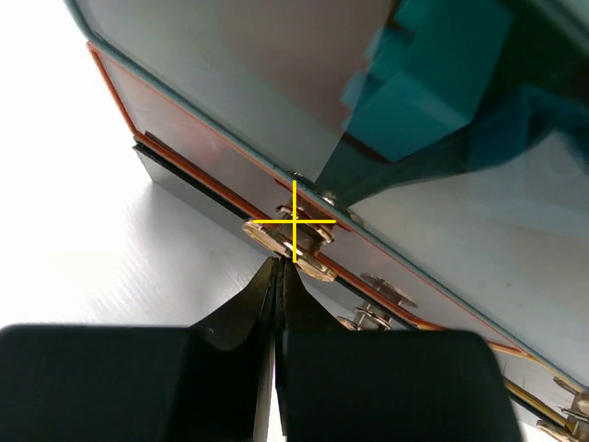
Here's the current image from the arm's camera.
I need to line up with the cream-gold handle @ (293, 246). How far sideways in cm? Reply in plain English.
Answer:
For the fingers to line up with the cream-gold handle @ (293, 246), the hand should shift 0.6 centimetres right.
